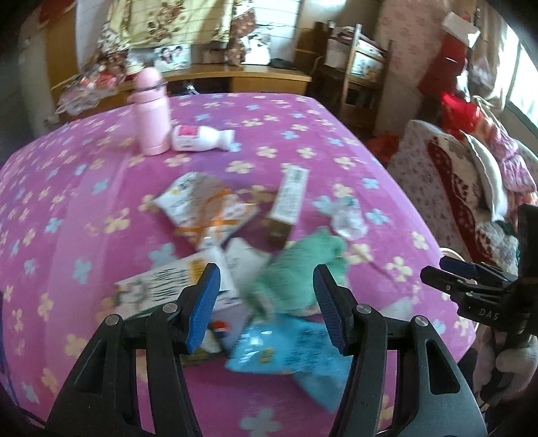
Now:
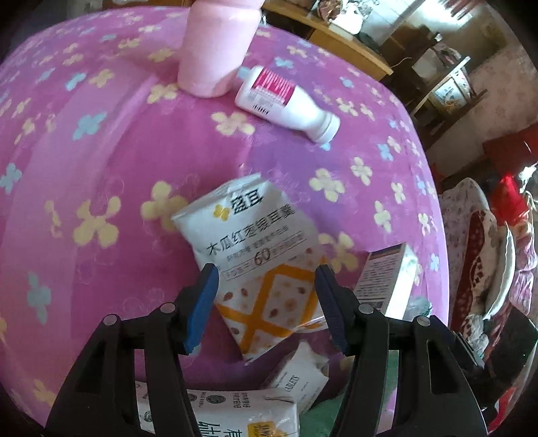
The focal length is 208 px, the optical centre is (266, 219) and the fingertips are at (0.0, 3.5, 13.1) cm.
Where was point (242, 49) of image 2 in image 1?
[166, 121]
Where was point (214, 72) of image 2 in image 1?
[157, 138]
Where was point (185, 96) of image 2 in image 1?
[148, 157]
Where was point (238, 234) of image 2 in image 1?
[184, 197]
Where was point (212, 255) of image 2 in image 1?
[174, 210]
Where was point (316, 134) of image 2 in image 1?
[224, 145]
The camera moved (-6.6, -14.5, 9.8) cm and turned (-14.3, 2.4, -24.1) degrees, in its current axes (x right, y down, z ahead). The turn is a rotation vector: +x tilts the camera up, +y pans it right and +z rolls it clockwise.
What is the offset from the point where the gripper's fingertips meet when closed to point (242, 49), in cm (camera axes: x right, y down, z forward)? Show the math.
In image 1: (166, 121)
Lens distortion: too large to triangulate
Depth by eye ≈ 14.8 cm
Right of the camera ≈ -2.3 cm
Down from the camera ≈ -16.4 cm
From the fingertips = (right, down, depth) - fingertips = (-2.3, -16.4, 14.8) - (0.0, 3.5, 13.1) = (-2.3, -19.9, 1.7) cm
Between the fingers? no
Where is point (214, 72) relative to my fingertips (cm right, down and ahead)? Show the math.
In image 1: (157, 138)
Lens distortion: too large to triangulate
Depth by eye ≈ 16.1 cm
Right of the camera ≈ -5.0 cm
Down from the camera ≈ -14.4 cm
From the fingertips = (right, down, depth) - fingertips = (-5.0, -14.4, 16.1) - (0.0, 3.5, 13.1) = (-5.0, -17.9, 3.0) cm
Between the fingers? no
